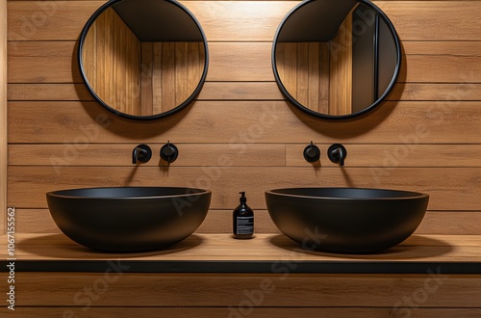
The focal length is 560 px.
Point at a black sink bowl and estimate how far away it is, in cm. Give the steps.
Position in the image: (128, 216)
Edges: (53, 218), (205, 214)
Size in pixels = √((205 - 53)² + (218 - 214)²) = 152 px
Actual size ≈ 37.3 cm
Distance = focal length · actual size / size in pixels = 560 · 37.3 / 152 = 137.4 cm
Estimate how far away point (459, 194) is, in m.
1.73
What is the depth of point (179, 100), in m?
1.73
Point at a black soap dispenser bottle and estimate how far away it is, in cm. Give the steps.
Position in the image: (242, 220)
Edges: (242, 192), (243, 238)
Size in pixels = √((243 - 242)² + (238 - 192)²) = 46 px
Actual size ≈ 13.2 cm
Distance = focal length · actual size / size in pixels = 560 · 13.2 / 46 = 160.7 cm
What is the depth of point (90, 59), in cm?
172.4
